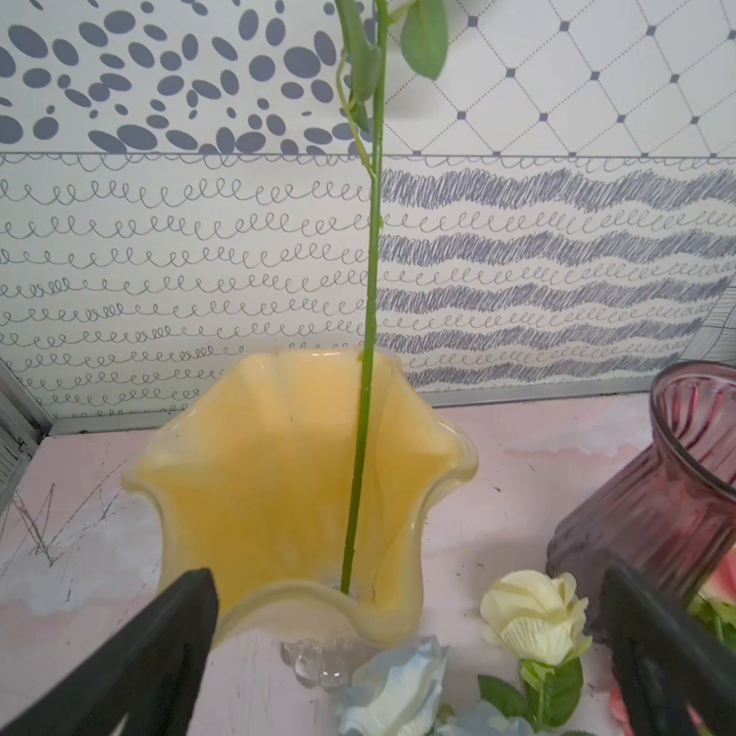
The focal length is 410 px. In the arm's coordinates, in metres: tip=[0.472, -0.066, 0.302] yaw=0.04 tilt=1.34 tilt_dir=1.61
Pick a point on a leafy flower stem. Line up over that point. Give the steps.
Leafy flower stem: at (364, 407)
Spot straight below the gripper: below the picture
Offset right in the picture ≈ -0.023 m
Offset up in the picture ≈ 0.118 m
Picture right, in the arm's axes = (cos(yaw), sin(yaw)) = (cos(0.04), sin(0.04)) = (0.999, 0.040)
Picture up, in the arm's axes = (-sin(yaw), cos(yaw)) = (-0.040, 0.999)
Move = offset right × picture right + offset up × picture up = -0.023 × (0.999, 0.040) + 0.118 × (-0.040, 0.999) = (-0.028, 0.117) m
Goal = tip + move = (0.472, -0.066) + (-0.028, 0.117) = (0.444, 0.051) m
Length of the move = √((-0.028)² + 0.117²) = 0.120 m
Lined up to begin with (within 0.02 m)? 0.120 ≥ 0.02, so no
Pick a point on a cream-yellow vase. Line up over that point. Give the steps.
Cream-yellow vase: at (241, 471)
Spot straight below the gripper: below the picture
Offset right in the picture ≈ -0.086 m
Offset up in the picture ≈ 0.090 m
Picture right, in the arm's axes = (cos(yaw), sin(yaw)) = (cos(0.04), sin(0.04)) = (0.999, 0.040)
Picture up, in the arm's axes = (-sin(yaw), cos(yaw)) = (-0.040, 0.999)
Move = offset right × picture right + offset up × picture up = -0.086 × (0.999, 0.040) + 0.090 × (-0.040, 0.999) = (-0.090, 0.086) m
Goal = tip + move = (0.472, -0.066) + (-0.090, 0.086) = (0.382, 0.020) m
Length of the move = √((-0.090)² + 0.086²) = 0.124 m
Lined up to begin with (within 0.02 m)? 0.124 ≥ 0.02, so no
